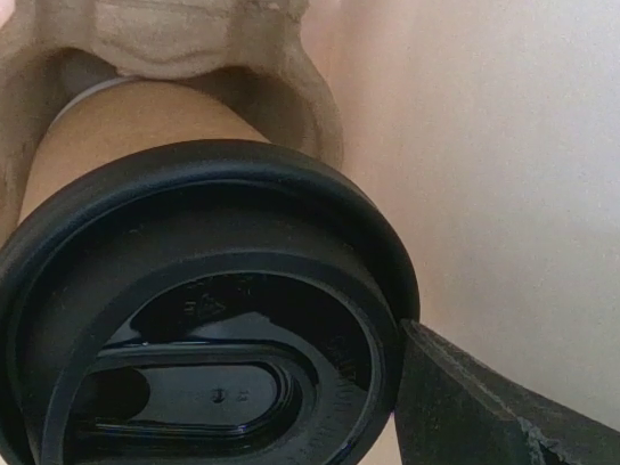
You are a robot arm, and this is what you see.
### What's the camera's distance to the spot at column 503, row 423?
10.0 cm

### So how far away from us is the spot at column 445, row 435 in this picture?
12.1 cm

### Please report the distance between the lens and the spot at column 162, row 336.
11.9 cm

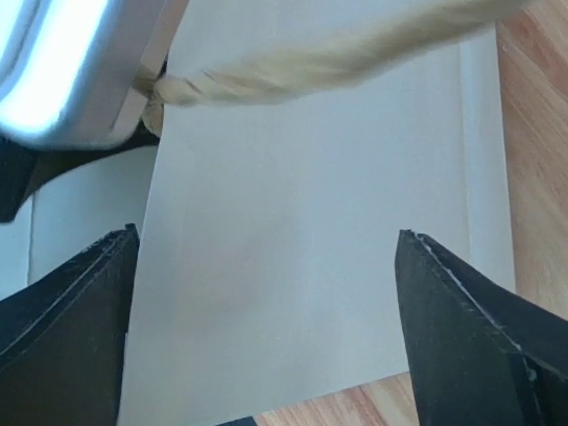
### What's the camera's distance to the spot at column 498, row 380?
8.4 cm

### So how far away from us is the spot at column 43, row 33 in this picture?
8.8 cm

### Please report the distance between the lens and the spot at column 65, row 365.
9.9 cm

